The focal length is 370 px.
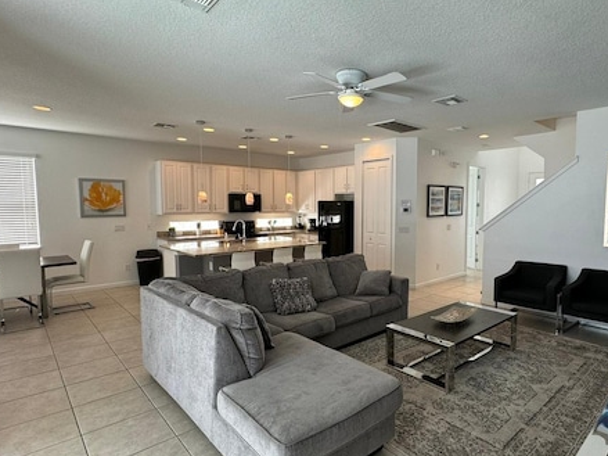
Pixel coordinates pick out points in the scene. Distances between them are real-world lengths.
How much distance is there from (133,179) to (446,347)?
6.50 metres

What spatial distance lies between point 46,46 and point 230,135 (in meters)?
3.59

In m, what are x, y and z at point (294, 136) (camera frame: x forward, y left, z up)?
(6.38, 0.11, 1.54)

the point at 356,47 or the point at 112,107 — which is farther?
the point at 112,107

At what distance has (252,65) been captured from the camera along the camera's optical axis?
10.5 feet

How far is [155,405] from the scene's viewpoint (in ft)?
9.81

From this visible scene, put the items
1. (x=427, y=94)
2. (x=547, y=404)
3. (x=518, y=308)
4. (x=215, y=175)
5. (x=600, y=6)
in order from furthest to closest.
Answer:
(x=215, y=175) > (x=518, y=308) > (x=427, y=94) > (x=547, y=404) > (x=600, y=6)

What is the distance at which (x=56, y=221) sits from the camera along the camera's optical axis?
684 centimetres

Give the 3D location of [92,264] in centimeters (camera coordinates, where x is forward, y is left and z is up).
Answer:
(714, 361, -63)

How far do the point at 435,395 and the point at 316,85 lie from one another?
297 centimetres

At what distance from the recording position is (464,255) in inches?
287

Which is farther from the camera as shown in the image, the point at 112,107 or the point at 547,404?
the point at 112,107

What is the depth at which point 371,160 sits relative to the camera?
6.69m

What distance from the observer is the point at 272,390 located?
6.90 feet

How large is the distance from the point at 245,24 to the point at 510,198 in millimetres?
7048

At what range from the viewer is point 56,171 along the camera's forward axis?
6.78 m

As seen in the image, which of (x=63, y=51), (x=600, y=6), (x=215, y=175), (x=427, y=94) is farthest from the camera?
(x=215, y=175)

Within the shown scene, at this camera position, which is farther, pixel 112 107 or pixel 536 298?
pixel 112 107

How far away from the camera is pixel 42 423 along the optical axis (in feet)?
9.37

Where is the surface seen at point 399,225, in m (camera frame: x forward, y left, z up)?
(6.22, -1.68, 0.05)

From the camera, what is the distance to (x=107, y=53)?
3113 millimetres

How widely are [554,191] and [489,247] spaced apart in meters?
1.19

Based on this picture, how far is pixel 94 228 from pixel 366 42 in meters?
6.18
